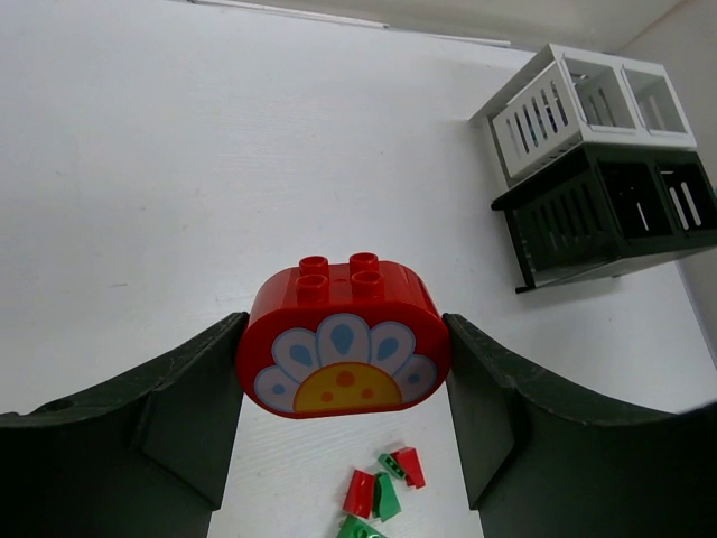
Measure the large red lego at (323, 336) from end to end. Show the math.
True size: about 5.7 cm
Edges: (240, 343), (445, 326)
Size in the image = sqrt((445 - 240)^2 + (343 - 326)^2) = 206 px
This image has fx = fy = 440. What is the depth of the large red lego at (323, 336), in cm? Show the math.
Depth = focal length * true size / size in the image = 440 * 5.7 / 206 = 12.2 cm
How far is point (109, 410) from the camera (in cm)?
6.9
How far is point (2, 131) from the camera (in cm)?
32.5
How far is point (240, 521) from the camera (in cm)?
31.8
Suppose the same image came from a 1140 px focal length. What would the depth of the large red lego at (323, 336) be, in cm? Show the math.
Depth = focal length * true size / size in the image = 1140 * 5.7 / 206 = 31.5 cm
